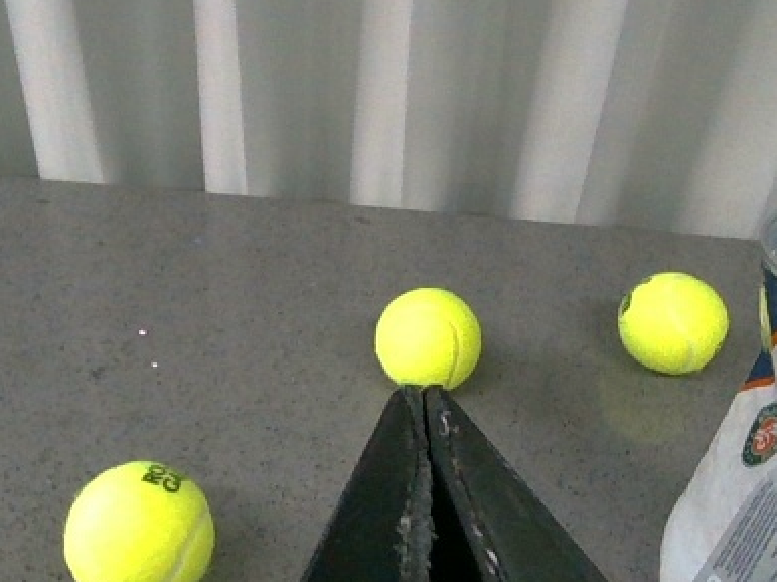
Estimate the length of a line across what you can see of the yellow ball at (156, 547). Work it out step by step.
Actual size ~ 6.6 cm
Edge pixels: (72, 505), (204, 571)
Size in pixels = sqrt((204 - 72)**2 + (571 - 505)**2) = 148 px
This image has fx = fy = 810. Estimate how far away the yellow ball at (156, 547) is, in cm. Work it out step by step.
Distance from the camera = focal length * actual size / size in pixels = 810 * 6.6 / 148 = 36.1 cm
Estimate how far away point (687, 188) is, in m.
0.713
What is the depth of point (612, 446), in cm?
48.8
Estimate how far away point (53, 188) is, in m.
0.726
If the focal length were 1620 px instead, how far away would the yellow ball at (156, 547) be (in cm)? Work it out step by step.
Distance from the camera = focal length * actual size / size in pixels = 1620 * 6.6 / 148 = 72.2 cm
